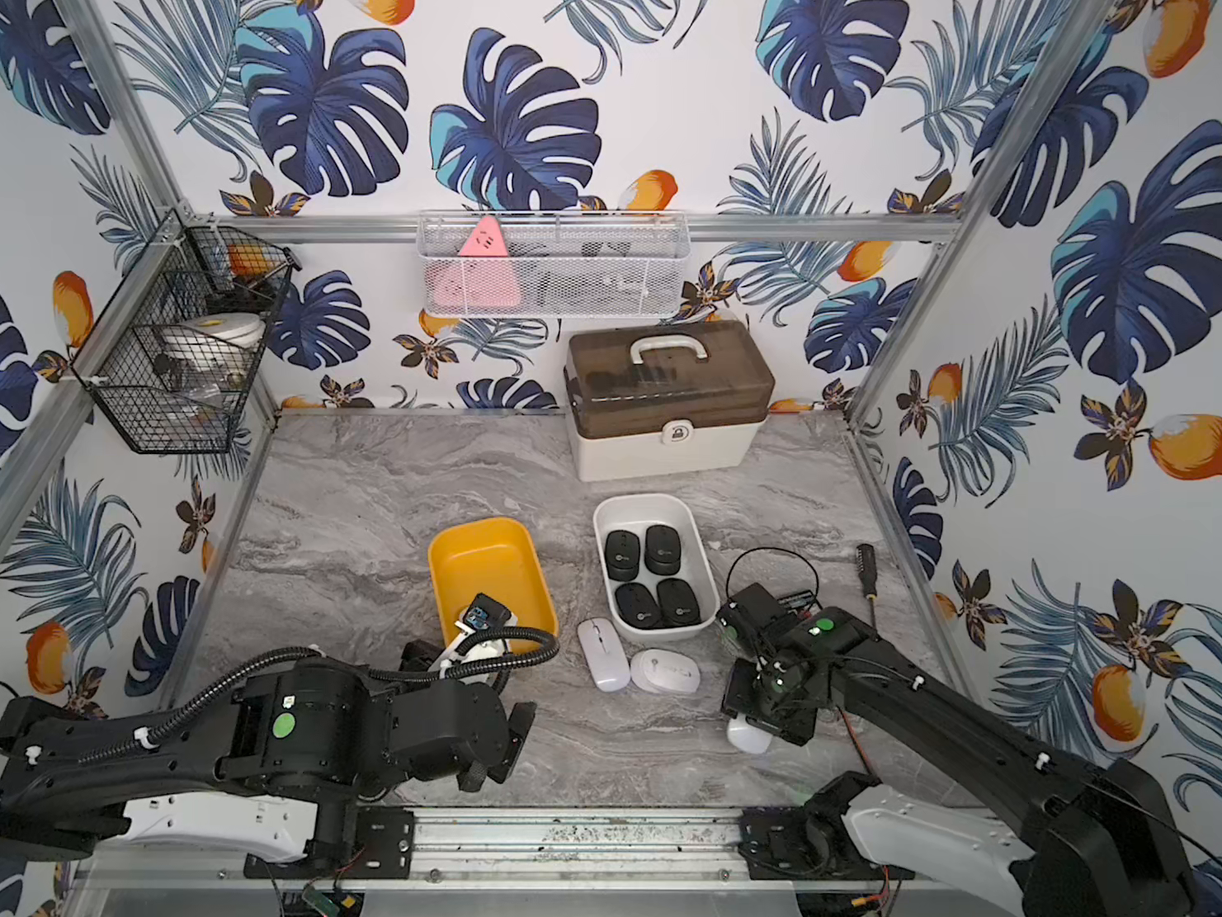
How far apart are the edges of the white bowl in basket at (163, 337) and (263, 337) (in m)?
0.12
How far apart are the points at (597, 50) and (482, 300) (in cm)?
34.6
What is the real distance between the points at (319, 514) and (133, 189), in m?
0.55
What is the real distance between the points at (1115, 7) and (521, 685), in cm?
111.5
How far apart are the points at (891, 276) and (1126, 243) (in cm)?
35.6
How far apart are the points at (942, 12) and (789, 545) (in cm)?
74.4
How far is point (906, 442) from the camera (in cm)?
111.0
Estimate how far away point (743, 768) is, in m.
0.82
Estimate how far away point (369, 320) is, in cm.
110.9
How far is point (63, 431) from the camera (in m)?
0.68
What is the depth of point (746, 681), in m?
0.75
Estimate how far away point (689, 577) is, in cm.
98.7
